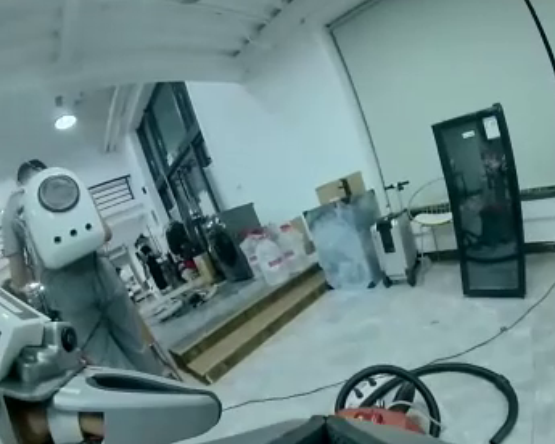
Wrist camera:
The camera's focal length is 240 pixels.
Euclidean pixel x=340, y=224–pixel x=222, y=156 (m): 2.6
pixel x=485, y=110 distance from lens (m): 1.0
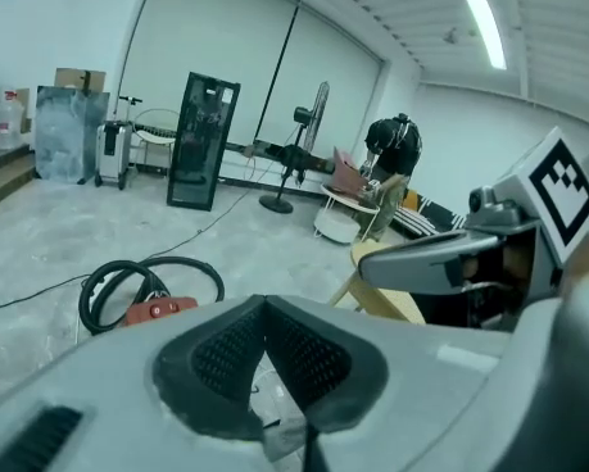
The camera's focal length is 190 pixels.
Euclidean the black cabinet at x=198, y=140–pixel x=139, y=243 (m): 0.9
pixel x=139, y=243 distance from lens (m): 1.0
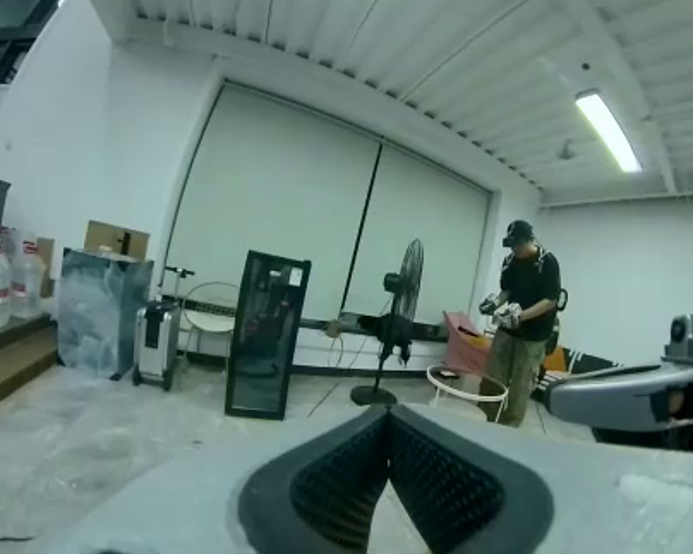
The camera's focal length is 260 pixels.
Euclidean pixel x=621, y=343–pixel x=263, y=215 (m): 4.4
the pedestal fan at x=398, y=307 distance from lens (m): 2.3
